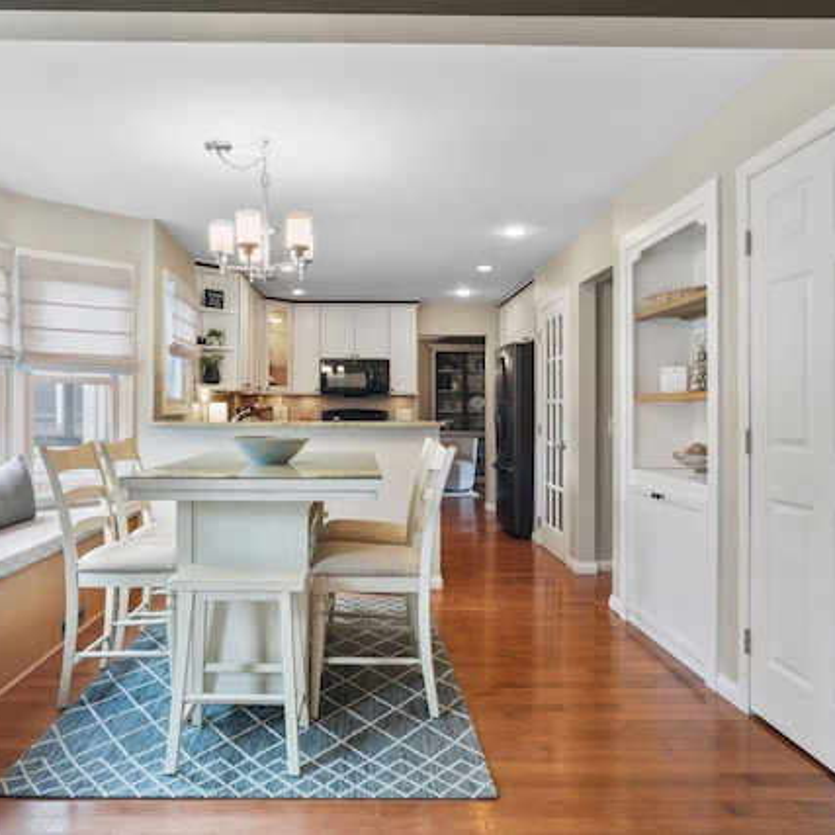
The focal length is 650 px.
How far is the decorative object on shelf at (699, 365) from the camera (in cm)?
317.4
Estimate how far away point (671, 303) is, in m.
3.13
